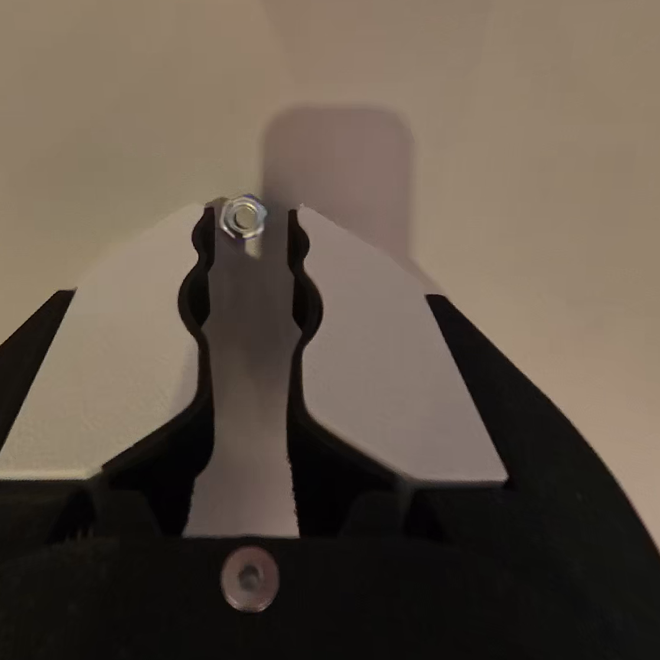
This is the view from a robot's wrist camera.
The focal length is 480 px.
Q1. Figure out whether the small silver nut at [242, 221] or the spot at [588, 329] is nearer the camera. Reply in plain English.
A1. The nearer to the camera, of the spot at [588, 329] and the small silver nut at [242, 221], is the small silver nut at [242, 221].

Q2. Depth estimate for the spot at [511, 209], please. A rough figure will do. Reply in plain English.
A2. The spot at [511, 209] has a depth from the camera of 6 inches.

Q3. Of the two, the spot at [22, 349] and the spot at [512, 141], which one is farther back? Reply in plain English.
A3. Of the spot at [22, 349] and the spot at [512, 141], the camera is farther from the spot at [512, 141].

